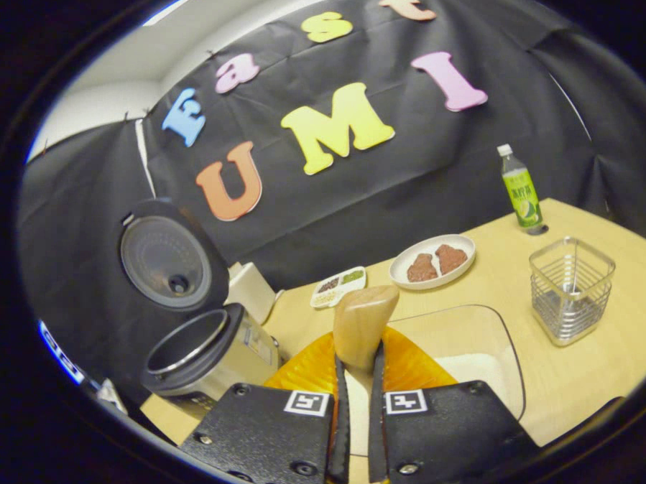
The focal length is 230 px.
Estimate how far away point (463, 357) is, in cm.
21.7
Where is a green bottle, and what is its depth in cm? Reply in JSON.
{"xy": [519, 189], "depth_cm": 37.3}
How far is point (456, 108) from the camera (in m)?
0.587
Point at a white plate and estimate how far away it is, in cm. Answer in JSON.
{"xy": [432, 261], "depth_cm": 51.3}
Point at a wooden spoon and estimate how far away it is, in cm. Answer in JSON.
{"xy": [363, 323], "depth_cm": 8.9}
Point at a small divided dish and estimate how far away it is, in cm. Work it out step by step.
Position in the image: (337, 287)
Edge pixels: (309, 303), (367, 274)
Apparent size = √((367 - 309)² + (303 - 274)²) = 65 px
True size ≈ 17.2 cm
Depth = focal length · true size / apparent size = 230 · 17.2 / 65 = 60.9 cm
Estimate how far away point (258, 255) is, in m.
0.838
